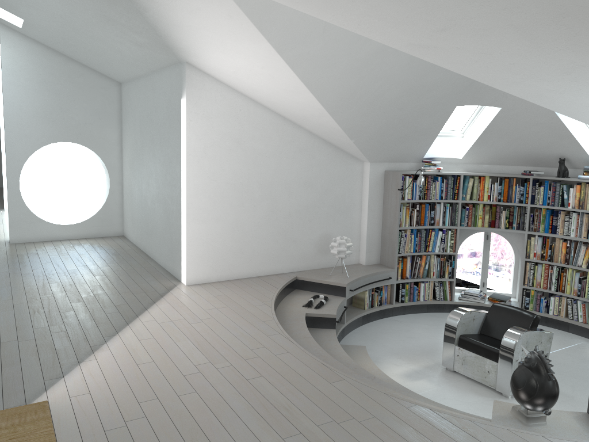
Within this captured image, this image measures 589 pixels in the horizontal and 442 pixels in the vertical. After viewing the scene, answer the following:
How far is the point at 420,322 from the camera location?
7075 millimetres

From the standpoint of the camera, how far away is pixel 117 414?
10.8 feet

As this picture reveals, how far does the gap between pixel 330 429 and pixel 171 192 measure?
4.02 m

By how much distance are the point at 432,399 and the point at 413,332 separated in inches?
67.6

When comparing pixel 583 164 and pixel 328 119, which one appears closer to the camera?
pixel 328 119

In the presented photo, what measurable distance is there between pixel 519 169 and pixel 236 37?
191 inches

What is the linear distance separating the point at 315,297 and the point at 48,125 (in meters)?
5.17

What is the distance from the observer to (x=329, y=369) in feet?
13.1

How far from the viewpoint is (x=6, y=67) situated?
775 cm

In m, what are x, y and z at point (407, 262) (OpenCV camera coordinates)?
(1.62, 0.82, 7.32)

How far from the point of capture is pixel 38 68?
26.1ft

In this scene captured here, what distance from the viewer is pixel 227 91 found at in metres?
6.06

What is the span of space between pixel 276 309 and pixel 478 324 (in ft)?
7.44

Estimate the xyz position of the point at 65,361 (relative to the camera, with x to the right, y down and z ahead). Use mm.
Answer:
(-1809, 1226, 4023)

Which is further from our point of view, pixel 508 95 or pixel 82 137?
pixel 82 137

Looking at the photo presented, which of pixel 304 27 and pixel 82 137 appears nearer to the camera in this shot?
pixel 304 27

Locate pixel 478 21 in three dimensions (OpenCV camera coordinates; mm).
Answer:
(996, -1001, 2764)

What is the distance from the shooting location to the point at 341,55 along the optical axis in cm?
467

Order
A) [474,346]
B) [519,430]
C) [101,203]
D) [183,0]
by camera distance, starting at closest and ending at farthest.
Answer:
[519,430], [183,0], [474,346], [101,203]

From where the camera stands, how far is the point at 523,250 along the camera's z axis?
7437 mm

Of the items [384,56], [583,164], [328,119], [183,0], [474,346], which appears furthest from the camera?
[583,164]

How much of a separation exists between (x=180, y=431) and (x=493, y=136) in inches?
217

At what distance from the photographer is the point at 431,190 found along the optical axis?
726cm
